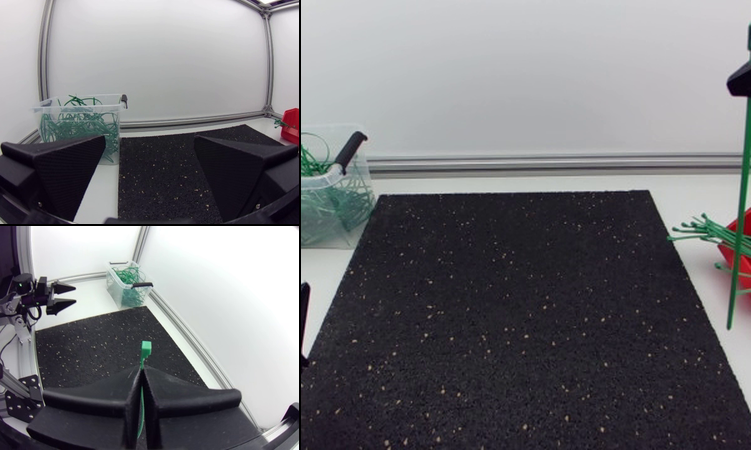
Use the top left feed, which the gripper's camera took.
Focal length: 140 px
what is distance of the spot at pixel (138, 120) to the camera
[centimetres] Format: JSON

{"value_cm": 64.8}

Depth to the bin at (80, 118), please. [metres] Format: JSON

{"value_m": 0.308}

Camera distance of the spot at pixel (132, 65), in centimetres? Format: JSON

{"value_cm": 58.1}

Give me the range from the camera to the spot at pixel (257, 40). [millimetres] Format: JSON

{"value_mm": 634}

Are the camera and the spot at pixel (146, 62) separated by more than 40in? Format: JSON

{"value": false}

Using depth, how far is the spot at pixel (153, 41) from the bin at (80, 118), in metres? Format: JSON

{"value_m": 0.451}

